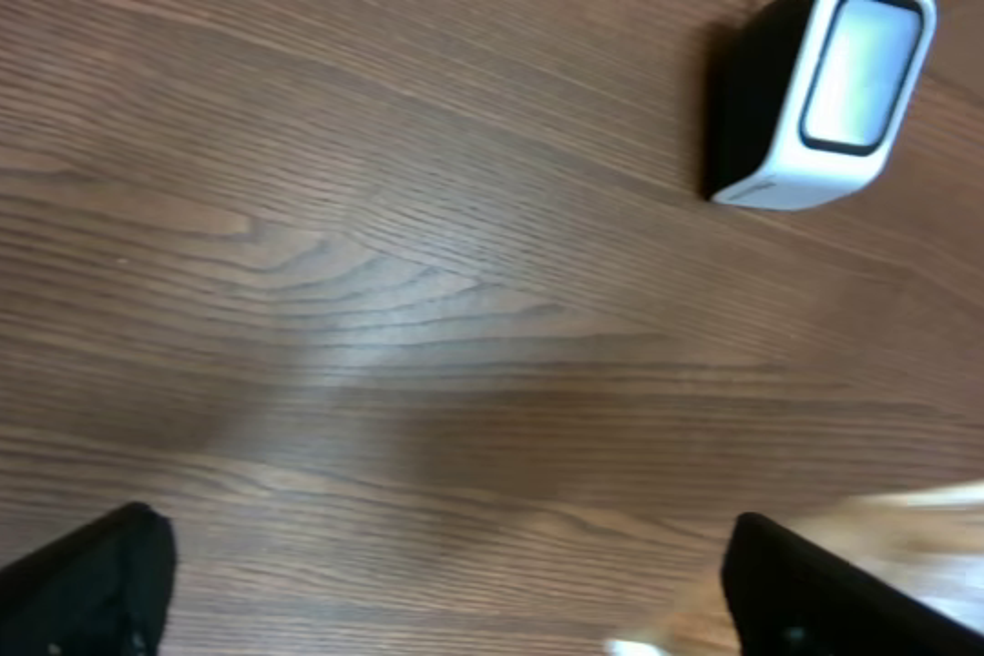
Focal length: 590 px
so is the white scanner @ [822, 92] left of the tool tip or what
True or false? False
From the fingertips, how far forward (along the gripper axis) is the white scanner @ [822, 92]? Close to 285 mm.
